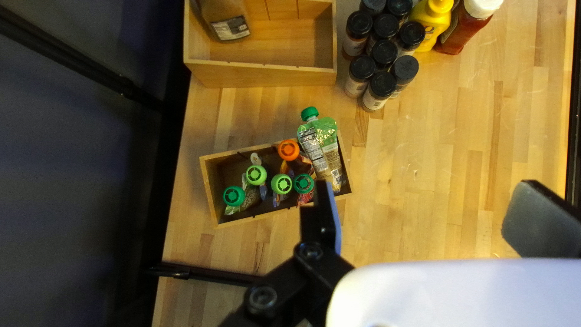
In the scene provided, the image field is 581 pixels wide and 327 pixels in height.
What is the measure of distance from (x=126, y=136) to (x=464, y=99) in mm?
732

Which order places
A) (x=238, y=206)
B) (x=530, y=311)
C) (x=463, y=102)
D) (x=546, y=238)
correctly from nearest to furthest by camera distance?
1. (x=530, y=311)
2. (x=546, y=238)
3. (x=238, y=206)
4. (x=463, y=102)

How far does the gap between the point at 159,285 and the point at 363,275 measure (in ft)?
2.187

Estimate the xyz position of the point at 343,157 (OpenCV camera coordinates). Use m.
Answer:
(0.102, -0.025, 0.591)

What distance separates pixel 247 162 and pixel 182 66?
0.439 meters

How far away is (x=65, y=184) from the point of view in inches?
22.61

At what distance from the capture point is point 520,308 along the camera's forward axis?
0.227 ft

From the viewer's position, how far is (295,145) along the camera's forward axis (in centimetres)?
48.5

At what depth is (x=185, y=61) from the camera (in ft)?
1.817

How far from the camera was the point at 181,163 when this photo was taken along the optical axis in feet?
2.191

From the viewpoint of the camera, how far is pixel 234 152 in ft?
1.829

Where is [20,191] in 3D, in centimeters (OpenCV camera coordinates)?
(-40.9, 3.2, 48.9)

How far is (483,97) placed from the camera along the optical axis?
25.13 inches

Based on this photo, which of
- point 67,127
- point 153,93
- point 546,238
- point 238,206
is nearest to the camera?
point 546,238

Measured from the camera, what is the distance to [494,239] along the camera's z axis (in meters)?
0.610

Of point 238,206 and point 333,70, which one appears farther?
point 333,70

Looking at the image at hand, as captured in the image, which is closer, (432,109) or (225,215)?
(225,215)

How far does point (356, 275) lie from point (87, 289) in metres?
0.739

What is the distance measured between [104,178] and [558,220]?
0.740 meters

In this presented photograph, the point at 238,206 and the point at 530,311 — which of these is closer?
the point at 530,311

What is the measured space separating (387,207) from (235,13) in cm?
46.0

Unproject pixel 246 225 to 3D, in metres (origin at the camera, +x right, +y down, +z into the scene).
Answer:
(-0.085, 0.110, 0.647)

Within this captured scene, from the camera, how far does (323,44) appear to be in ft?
2.170
